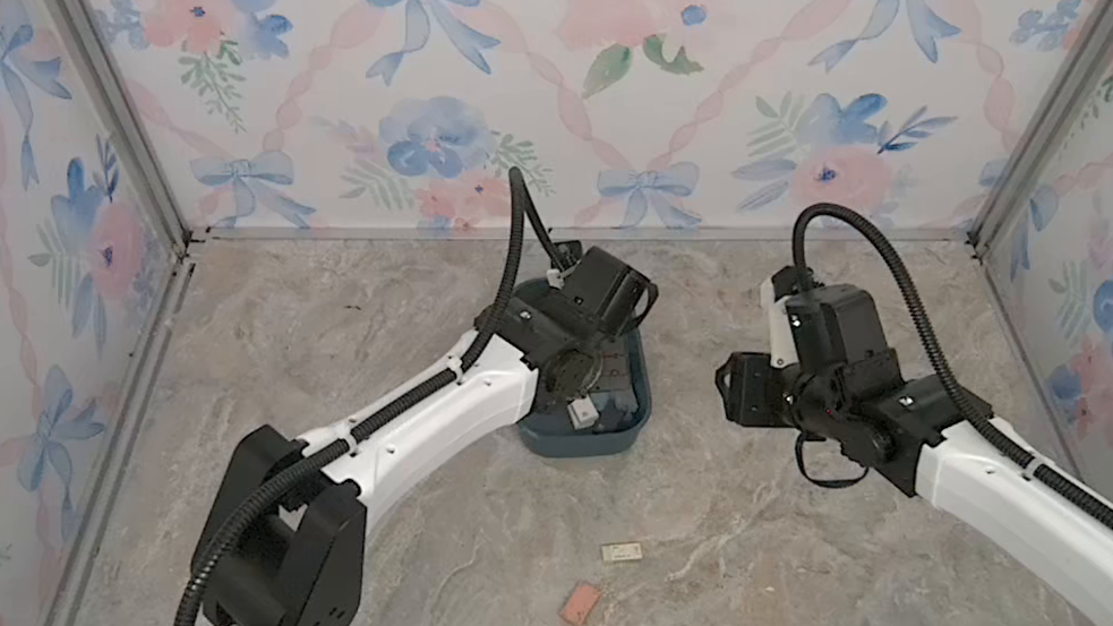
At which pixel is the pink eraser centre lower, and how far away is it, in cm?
(582, 596), 88.9 cm
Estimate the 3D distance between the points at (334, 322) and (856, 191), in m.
0.755
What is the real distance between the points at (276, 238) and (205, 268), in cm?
10.7
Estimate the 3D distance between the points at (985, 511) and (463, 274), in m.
0.768
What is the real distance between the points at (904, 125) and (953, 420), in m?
0.670
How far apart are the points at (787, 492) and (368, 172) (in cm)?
69.4
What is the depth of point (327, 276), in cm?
117.6
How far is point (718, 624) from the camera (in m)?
0.879
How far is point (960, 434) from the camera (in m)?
0.571
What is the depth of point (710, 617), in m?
0.884
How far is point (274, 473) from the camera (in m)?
0.493
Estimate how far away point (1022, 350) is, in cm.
115.7
